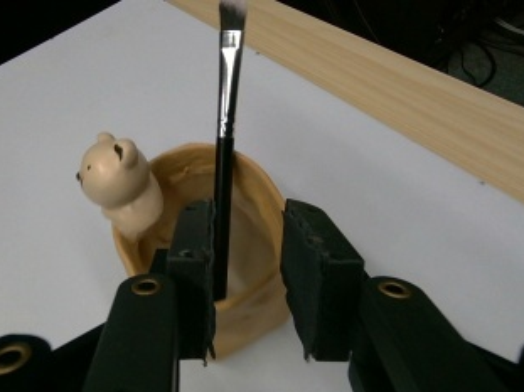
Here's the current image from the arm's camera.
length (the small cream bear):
3.6 cm.
